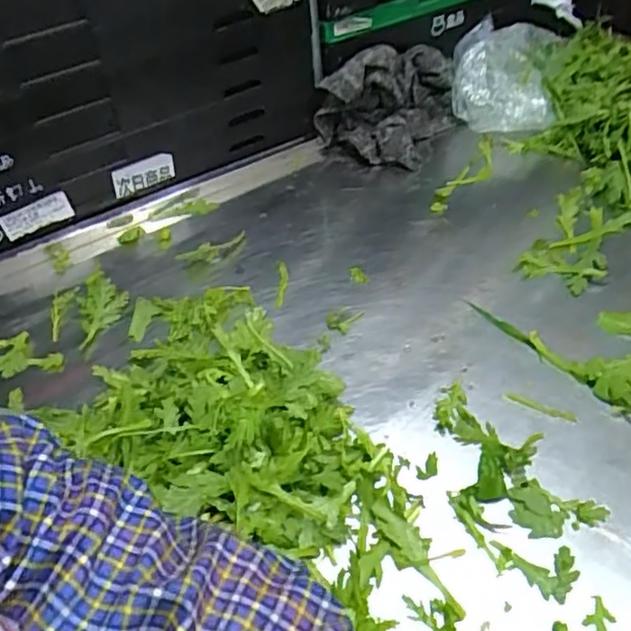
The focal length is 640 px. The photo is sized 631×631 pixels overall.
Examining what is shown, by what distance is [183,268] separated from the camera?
0.705 metres

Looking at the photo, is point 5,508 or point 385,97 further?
point 385,97

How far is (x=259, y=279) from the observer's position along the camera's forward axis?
68.7 centimetres

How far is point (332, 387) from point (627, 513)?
24.5 cm

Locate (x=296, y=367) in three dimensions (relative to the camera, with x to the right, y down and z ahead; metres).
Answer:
(-0.016, 0.044, 0.538)

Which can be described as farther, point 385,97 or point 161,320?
point 385,97

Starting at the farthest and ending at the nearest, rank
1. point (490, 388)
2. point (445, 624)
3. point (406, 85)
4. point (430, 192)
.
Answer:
point (406, 85) > point (430, 192) > point (490, 388) > point (445, 624)

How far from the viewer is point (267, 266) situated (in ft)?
2.303

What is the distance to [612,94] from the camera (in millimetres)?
827

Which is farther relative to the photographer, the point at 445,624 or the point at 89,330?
the point at 89,330

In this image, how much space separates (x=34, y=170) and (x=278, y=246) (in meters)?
0.272

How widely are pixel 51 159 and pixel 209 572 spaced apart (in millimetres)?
528

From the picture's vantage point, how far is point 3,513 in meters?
0.273

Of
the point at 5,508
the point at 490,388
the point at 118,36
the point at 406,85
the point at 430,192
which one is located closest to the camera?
the point at 5,508

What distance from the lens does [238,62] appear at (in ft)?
2.541

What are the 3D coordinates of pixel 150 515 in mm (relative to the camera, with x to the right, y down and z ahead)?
(-83, 101, 322)

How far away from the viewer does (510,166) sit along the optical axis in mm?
847

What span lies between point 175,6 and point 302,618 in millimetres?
717

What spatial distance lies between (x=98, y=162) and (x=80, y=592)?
544mm

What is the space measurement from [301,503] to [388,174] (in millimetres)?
488

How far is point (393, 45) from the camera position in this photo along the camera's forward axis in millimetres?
861

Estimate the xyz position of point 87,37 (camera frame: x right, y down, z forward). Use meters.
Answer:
(-0.230, -0.281, 0.643)

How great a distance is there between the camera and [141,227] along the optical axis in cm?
75.1
